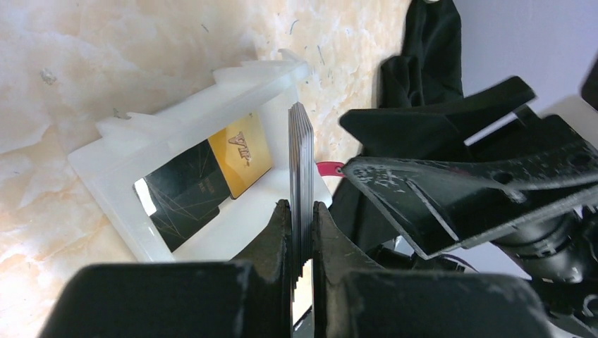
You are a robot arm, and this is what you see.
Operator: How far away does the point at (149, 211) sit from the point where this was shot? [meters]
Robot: 0.21 m
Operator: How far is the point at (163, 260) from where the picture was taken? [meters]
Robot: 0.14 m
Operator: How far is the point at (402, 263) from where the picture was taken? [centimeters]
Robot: 53 cm
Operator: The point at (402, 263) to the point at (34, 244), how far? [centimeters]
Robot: 50 cm
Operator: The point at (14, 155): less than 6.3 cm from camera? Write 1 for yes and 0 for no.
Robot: 0
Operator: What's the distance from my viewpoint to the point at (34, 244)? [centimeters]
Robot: 16 cm
